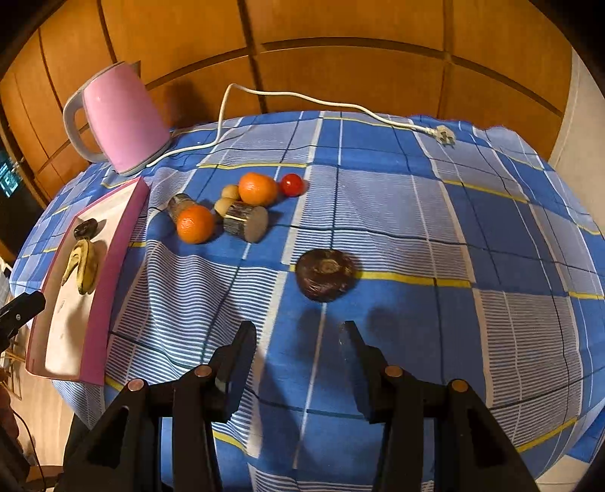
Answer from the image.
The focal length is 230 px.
Would you say the dark wrinkled fruit near (324, 272) is wider than 2.1 centimeters? (Y/N)
Y

What distance is the red tomato near (293, 185) from the camera at in centimeters?
23.8 centimeters

